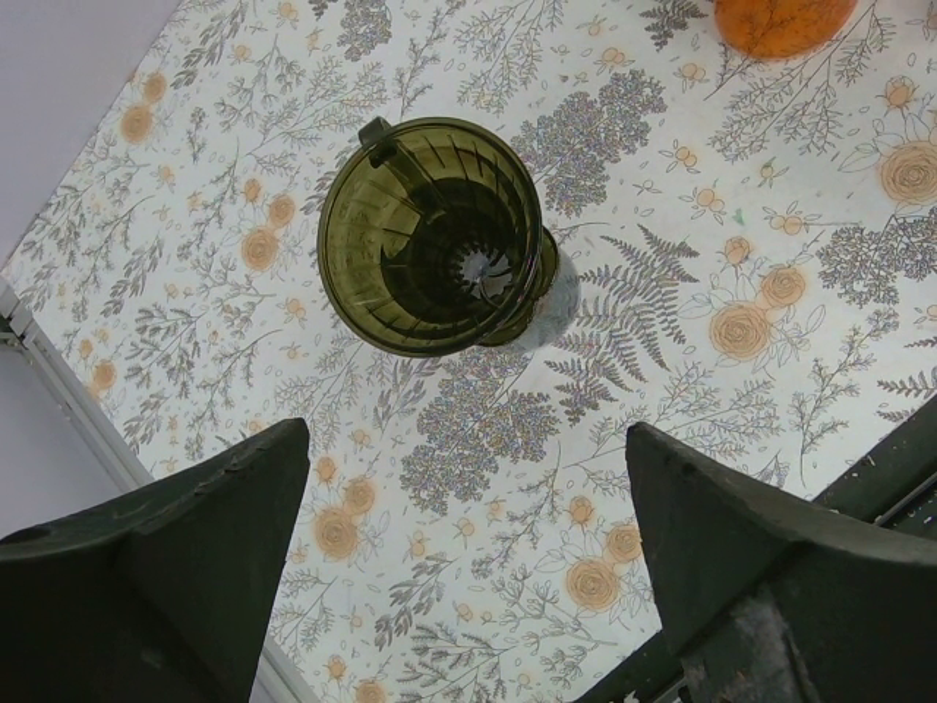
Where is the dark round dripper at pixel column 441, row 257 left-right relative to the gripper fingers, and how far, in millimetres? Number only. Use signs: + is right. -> -15
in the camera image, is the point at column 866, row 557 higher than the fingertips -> no
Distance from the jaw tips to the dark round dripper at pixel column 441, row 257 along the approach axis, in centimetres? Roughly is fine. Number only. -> 17
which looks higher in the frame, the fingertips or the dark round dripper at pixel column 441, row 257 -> the dark round dripper at pixel column 441, row 257
